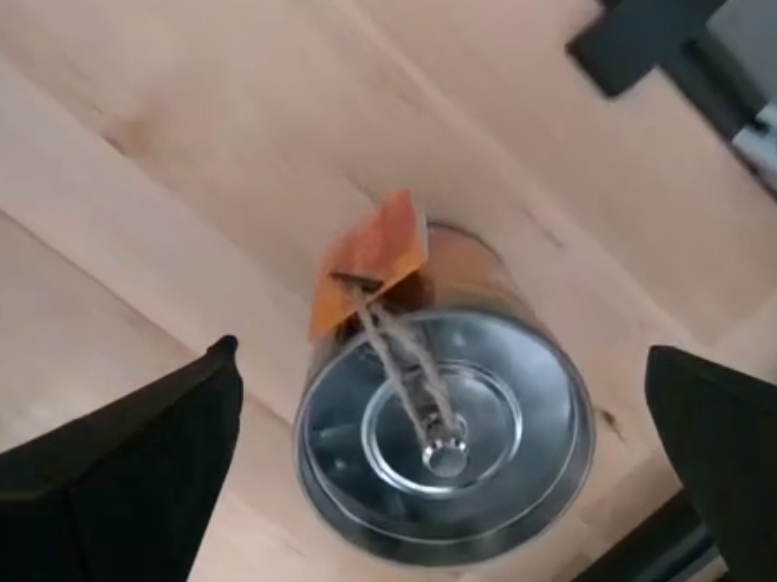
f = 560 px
- Compute the distance along the gripper's forward axis from the finger tips to the orange tag at x=369, y=264. Measure in mm. No need to be exact.
= 40
- Work out how much the end effector should move sideways and vertically to point at the orange tag at x=369, y=264. Measure in mm. No need to be exact. Count right and up as positive.
= [-18, 9]
